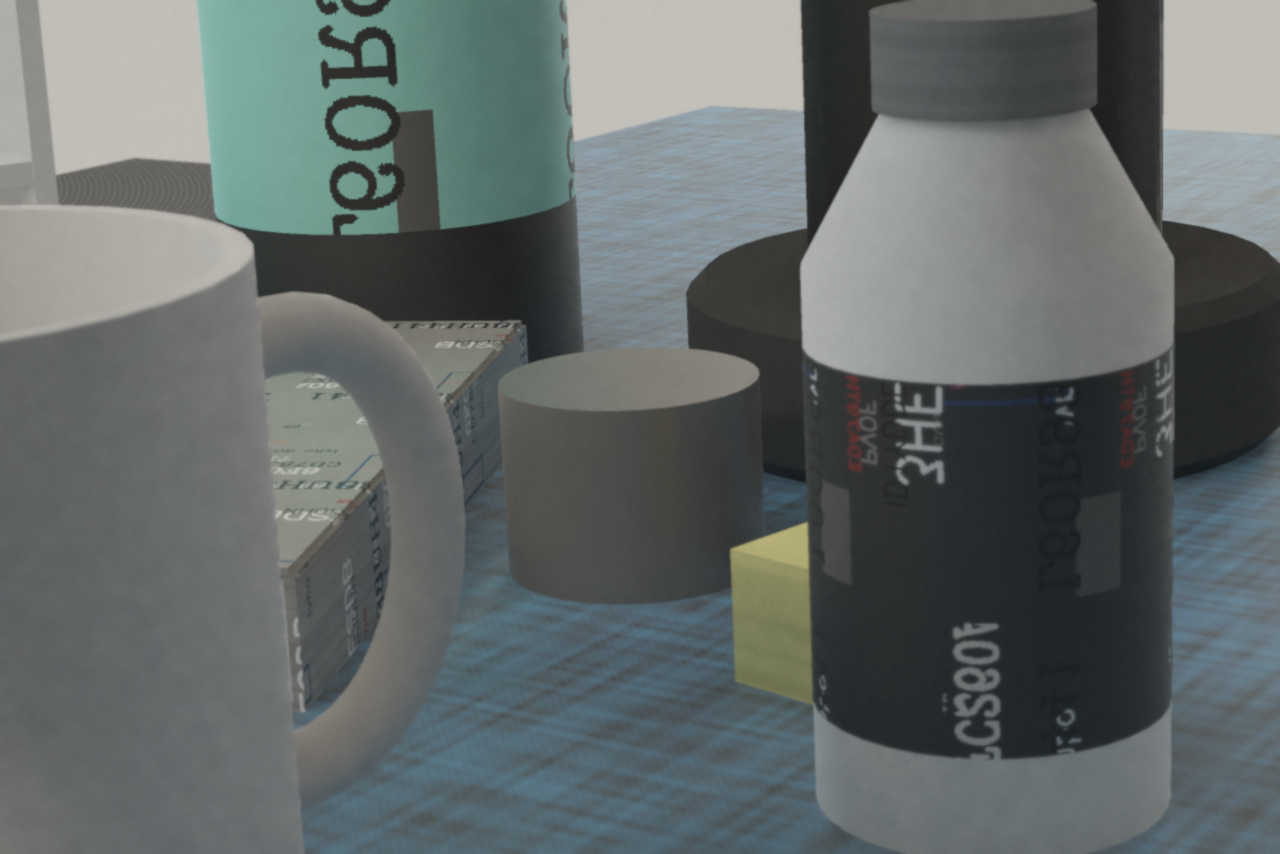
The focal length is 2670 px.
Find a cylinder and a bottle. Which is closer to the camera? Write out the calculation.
Cylinder: at (630, 473), depth ≈ 46.5 cm
Bottle: at (989, 451), depth ≈ 34.5 cm
Compare the depths: 34.5 < 46.5
Closer to the camera: bottle
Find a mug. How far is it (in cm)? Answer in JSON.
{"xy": [187, 540], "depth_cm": 27.6}
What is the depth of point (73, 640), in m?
0.27
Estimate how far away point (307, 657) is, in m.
0.43
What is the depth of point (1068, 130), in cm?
34.8
